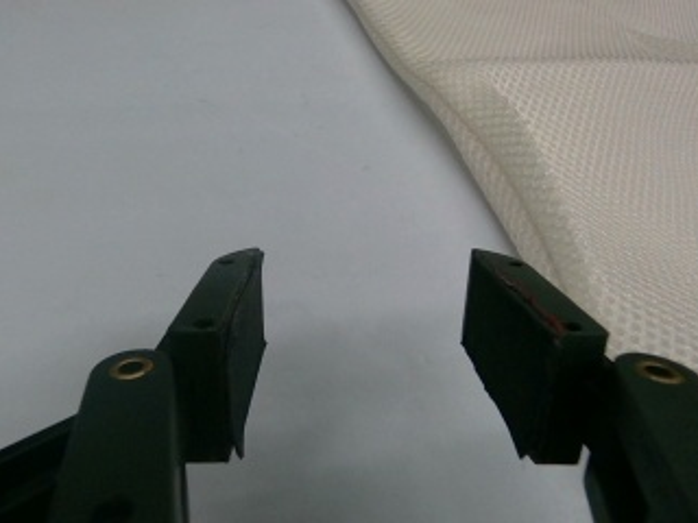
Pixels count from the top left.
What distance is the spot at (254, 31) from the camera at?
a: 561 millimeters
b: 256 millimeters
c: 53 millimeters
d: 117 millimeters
b
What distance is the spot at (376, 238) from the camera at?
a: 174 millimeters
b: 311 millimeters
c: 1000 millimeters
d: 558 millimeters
a
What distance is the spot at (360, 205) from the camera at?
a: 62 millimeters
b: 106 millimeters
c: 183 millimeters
c
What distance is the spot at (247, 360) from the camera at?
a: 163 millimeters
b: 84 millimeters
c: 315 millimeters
b
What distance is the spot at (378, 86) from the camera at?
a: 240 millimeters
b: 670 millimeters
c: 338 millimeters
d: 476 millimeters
a
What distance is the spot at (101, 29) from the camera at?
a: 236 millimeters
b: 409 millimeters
a
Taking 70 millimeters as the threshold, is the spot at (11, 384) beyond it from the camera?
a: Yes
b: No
a
